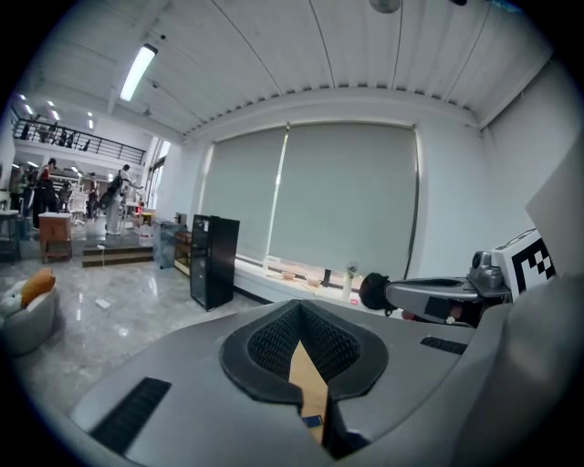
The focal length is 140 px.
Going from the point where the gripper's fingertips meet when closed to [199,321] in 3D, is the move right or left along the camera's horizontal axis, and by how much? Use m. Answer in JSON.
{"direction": "left", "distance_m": 0.987}

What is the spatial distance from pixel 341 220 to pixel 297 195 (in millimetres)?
637

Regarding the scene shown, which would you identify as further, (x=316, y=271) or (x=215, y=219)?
(x=316, y=271)

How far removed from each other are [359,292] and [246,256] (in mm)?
1617

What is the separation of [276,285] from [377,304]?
1121mm

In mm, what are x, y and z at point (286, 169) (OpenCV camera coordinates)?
(-134, -844, 1774)

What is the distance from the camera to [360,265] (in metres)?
1.46

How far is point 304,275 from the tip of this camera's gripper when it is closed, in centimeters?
177.0

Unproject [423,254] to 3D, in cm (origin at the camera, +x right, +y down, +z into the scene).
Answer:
(123.5, 22.3, 105.4)

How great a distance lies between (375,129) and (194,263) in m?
2.70

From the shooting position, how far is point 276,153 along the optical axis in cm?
184.7

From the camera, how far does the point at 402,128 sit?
4.049 feet

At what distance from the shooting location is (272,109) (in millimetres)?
1612

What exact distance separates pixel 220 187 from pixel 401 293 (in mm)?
2739

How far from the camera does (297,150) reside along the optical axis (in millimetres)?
1724

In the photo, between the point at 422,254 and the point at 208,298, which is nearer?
the point at 422,254

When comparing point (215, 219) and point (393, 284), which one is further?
point (215, 219)

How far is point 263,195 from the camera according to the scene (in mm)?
1912

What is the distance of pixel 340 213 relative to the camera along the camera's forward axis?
153.7 cm

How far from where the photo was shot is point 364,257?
144.5cm

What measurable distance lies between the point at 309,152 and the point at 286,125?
2.135 ft

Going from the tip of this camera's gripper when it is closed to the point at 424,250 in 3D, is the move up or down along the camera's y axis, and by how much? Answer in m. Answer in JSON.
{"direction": "down", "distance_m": 0.133}

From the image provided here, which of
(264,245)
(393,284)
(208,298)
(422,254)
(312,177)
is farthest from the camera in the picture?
(264,245)

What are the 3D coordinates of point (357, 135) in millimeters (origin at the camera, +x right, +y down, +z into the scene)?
(756, -1205, 1446)

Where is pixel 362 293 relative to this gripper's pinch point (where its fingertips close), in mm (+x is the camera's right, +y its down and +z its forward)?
(683, 600, 1189)

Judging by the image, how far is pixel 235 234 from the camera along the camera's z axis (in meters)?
1.54

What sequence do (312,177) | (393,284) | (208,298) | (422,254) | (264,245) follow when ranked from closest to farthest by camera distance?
(393,284), (422,254), (208,298), (312,177), (264,245)
